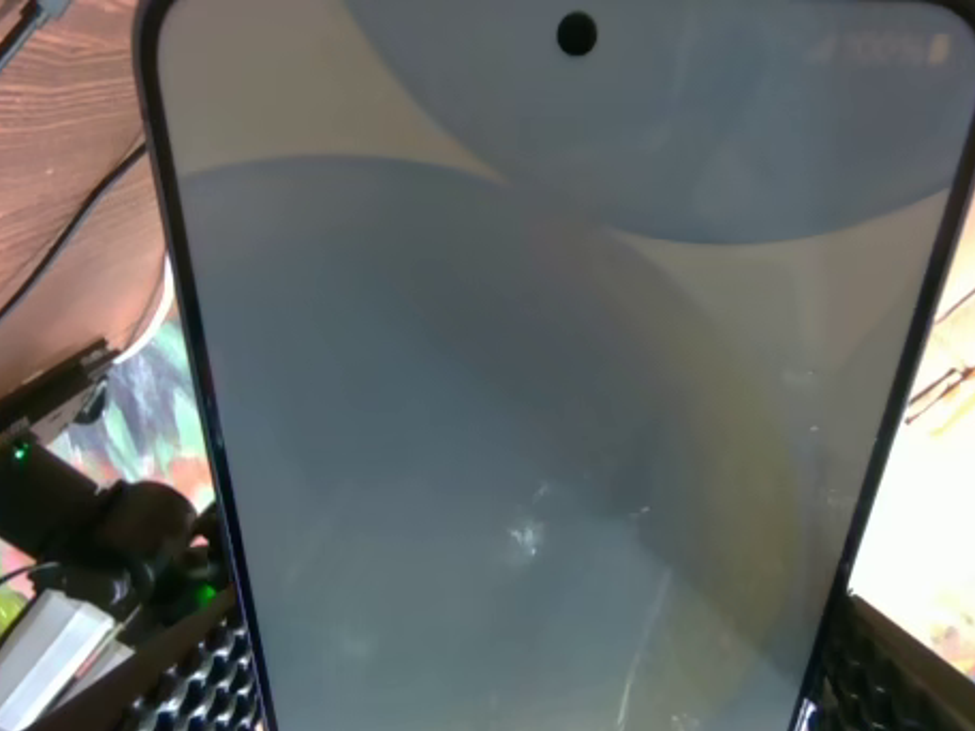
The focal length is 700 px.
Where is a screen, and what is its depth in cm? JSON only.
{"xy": [559, 428], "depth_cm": 7.7}
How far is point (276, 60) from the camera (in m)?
0.062
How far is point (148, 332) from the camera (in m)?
0.681
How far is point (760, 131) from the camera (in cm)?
6.4
